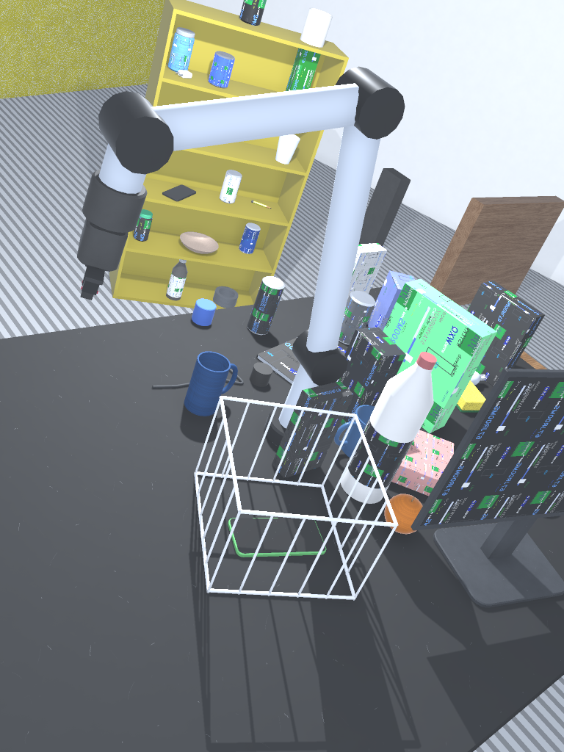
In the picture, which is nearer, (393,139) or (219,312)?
(219,312)

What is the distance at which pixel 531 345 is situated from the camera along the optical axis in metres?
4.01

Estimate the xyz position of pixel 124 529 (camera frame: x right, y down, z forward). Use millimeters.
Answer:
(-246, 239, 1167)

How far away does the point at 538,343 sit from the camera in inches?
159.75

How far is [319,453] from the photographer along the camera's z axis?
4.579ft

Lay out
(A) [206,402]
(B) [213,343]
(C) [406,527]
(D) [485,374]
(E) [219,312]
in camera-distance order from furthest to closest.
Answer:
(D) [485,374] > (E) [219,312] > (B) [213,343] > (A) [206,402] > (C) [406,527]

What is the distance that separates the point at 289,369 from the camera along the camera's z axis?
1653 millimetres

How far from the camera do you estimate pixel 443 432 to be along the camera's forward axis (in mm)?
1659

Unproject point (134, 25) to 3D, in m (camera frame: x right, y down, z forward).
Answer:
(-1.015, -2.418, 5.150)

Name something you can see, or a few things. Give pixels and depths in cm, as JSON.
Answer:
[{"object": "cylinder", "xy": [261, 374], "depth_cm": 156.6}, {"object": "mug", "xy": [208, 382], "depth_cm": 140.0}]

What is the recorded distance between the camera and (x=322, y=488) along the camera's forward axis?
1378mm

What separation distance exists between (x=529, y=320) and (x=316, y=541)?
2.818 feet

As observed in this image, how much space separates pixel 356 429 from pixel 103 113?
77.2 cm

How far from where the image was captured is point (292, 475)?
138.7 cm

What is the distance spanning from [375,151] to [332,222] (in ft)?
0.43

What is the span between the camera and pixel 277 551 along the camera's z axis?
1215 millimetres

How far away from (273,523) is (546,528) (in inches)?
23.40
